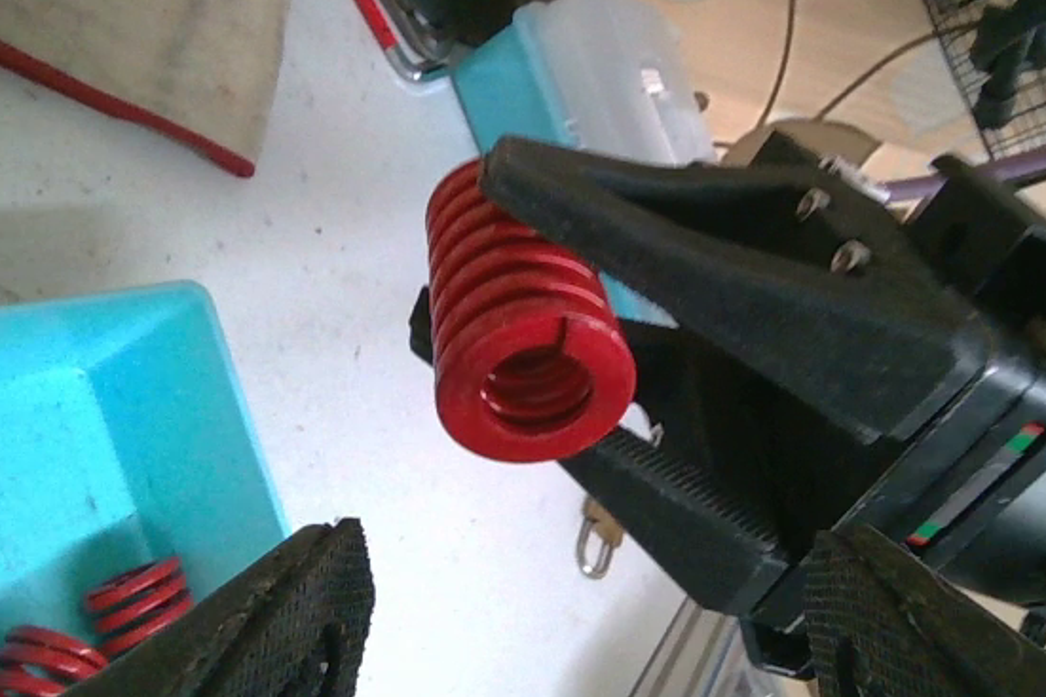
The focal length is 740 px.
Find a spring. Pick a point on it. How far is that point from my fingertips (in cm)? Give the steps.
Where the fingertips would meet: at (598, 567), depth: about 9.5 cm
Spring: at (532, 356), depth: about 11.5 cm
Forward = object depth - fingertip depth = 11.5 - 9.5 = 2.0 cm
Right of the fingertips: about -1.0 cm
Down from the fingertips: about -2.6 cm
Straight-line distance = sqrt(forward^2 + right^2 + down^2) = sqrt(2.0^2 + (-1.0)^2 + (-2.6)^2) = 3.4 cm
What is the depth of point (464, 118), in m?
0.529
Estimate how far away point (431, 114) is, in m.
0.498
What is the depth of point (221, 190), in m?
0.344
